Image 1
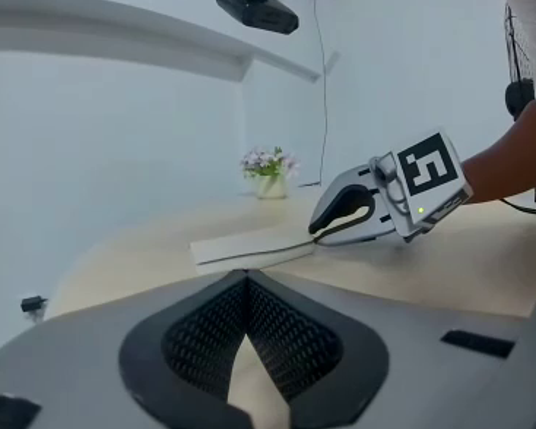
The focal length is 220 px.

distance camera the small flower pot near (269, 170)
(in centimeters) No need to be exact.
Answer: 67 centimeters
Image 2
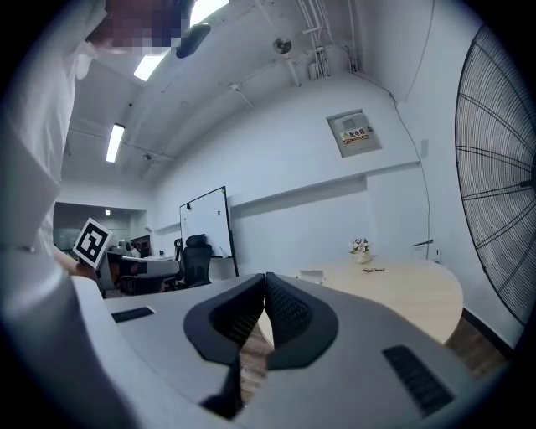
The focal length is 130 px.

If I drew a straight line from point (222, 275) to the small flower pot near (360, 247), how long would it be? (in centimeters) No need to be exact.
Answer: 194 centimeters
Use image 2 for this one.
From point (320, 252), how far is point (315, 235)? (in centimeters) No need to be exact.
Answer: 20 centimeters
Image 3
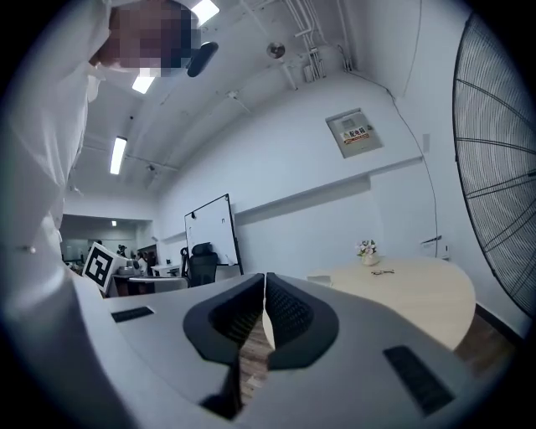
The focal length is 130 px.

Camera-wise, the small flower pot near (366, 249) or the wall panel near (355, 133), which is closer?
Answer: the small flower pot
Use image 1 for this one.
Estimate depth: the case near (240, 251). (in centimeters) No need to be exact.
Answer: 29 centimeters
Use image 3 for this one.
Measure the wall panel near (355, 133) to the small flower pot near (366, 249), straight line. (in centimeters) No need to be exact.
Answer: 118 centimeters
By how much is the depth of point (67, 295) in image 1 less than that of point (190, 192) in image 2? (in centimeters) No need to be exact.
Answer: 202 centimeters
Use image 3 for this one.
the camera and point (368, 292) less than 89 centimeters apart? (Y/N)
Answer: Y
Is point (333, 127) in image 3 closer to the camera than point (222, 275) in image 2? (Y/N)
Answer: Y
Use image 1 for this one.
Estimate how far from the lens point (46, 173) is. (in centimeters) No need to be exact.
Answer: 53 centimeters
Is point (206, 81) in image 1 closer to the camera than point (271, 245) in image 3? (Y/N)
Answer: Y
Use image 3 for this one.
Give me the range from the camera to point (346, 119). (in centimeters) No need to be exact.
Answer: 108 centimeters
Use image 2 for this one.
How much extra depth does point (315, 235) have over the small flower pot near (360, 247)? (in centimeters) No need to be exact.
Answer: 61 centimeters
